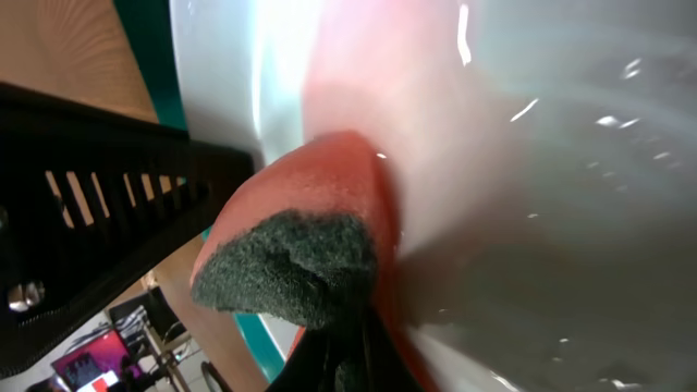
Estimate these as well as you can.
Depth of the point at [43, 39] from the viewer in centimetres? 49.1 centimetres
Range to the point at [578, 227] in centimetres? 6.1 centimetres
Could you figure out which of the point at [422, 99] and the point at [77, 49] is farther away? The point at [77, 49]
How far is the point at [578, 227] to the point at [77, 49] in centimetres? 42.6 centimetres
